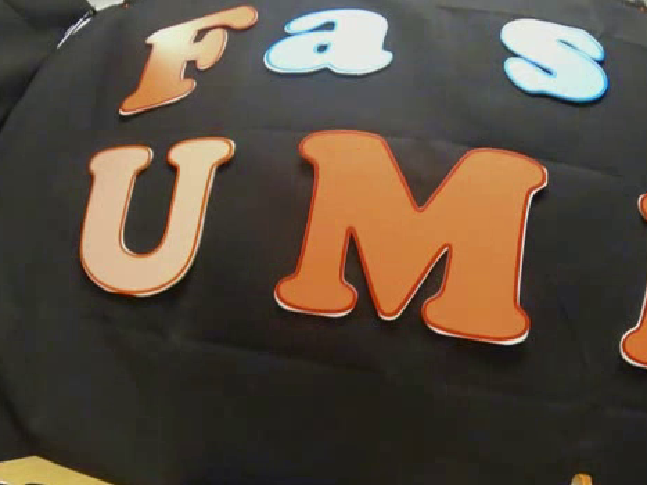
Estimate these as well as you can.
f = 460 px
Calculate the distance from the spot at 334,366 to the spot at 543,333. In millimeters, please. Format: JSON
Answer: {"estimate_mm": 314}
Calculate the distance from the spot at 2,76 to the spot at 495,351. In millimeters, please. Format: JSON
Answer: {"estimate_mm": 1360}
Calculate the distance from the spot at 290,186 to the spot at 571,104. In millimeters, please. Format: JSON
Answer: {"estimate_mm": 505}
